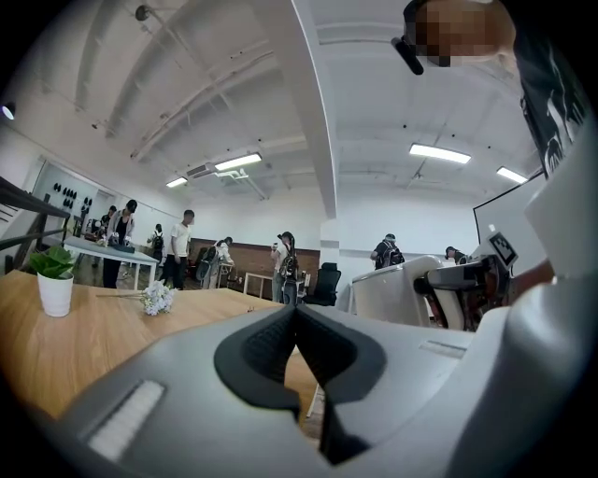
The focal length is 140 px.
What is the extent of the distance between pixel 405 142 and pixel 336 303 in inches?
151.86

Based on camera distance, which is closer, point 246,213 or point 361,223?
point 361,223

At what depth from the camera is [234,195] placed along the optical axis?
15.886 feet

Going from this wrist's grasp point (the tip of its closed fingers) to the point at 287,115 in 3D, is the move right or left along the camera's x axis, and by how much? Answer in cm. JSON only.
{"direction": "left", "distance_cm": 19.4}

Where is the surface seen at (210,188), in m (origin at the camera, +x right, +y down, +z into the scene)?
(-3.233, -1.833, 4.643)

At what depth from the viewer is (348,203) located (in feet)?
11.670

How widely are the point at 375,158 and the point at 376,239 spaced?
192.3 cm

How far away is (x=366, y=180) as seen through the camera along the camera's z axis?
338.3 cm

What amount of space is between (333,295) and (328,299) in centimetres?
12.0

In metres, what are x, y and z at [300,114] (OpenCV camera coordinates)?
(0.028, -1.074, 1.002)

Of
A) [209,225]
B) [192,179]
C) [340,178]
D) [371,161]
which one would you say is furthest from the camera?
[209,225]

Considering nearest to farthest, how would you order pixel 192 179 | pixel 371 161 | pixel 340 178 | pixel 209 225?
pixel 371 161 → pixel 340 178 → pixel 192 179 → pixel 209 225

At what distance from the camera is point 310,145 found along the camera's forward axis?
1341mm

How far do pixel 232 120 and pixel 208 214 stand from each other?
12.360 feet

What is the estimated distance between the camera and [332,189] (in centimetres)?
213.2

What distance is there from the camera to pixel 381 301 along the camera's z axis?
0.700ft

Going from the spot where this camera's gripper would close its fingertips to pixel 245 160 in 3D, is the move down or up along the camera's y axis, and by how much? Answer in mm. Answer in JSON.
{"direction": "up", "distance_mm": 1683}

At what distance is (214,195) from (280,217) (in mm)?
3223

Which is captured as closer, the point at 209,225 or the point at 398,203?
the point at 398,203

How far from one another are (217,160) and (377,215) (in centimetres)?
466.6

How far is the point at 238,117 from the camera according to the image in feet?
7.274

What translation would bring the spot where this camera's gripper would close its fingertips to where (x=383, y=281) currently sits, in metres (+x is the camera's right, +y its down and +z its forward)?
(0.141, 0.023, 0.105)

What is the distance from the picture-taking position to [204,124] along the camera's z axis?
232.2 cm

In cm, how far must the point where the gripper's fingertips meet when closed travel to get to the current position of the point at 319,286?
299.2

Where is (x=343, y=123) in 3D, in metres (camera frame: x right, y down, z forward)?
(0.884, -2.177, 2.203)

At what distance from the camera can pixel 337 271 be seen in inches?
112.73

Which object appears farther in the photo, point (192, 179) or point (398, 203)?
point (192, 179)
